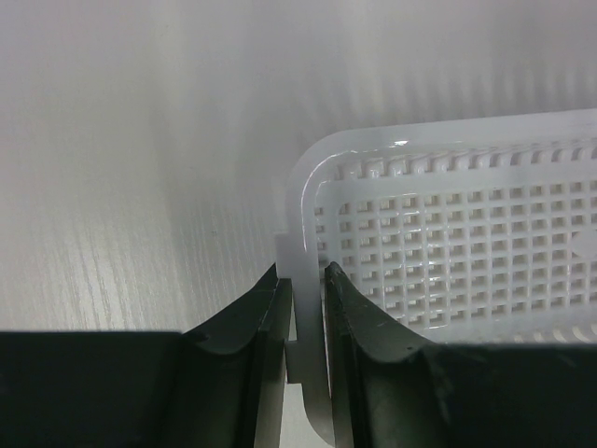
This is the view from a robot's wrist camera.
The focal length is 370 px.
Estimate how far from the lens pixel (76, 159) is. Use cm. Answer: approx. 14.1 cm
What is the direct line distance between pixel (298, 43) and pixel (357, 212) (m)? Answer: approx. 0.072 m
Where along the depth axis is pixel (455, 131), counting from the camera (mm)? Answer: approx. 126 mm
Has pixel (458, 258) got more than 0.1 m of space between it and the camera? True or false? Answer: true
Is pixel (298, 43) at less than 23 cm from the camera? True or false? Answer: true
